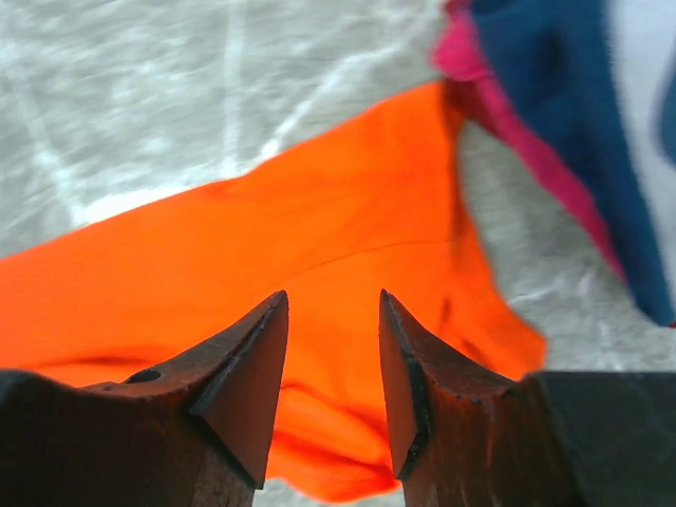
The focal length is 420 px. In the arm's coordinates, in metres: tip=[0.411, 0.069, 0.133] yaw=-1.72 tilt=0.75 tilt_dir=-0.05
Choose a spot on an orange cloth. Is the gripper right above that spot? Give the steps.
Orange cloth: pixel (355, 213)
Going straight down, the gripper lands at: (356, 256)
Offset right in the image ~ -0.001 m
Offset up in the image ~ 0.027 m
Image right, in the arm's axes = (cos(yaw), sin(yaw)) = (cos(-1.72), sin(-1.72)) = (-0.149, -0.989)
Image up, in the arm's axes = (-sin(yaw), cos(yaw)) = (0.989, -0.149)
Move = offset right * image right + offset up * image up = -0.001 * (-0.149, -0.989) + 0.027 * (0.989, -0.149) = (0.027, -0.003) m
Goal = tip + move = (0.411, 0.069) + (0.027, -0.003) = (0.438, 0.066) m
Distance to move = sqrt(0.027**2 + (-0.003)**2) = 0.027 m
Lined up (within 0.02 m)? 0.027 >= 0.02, so no
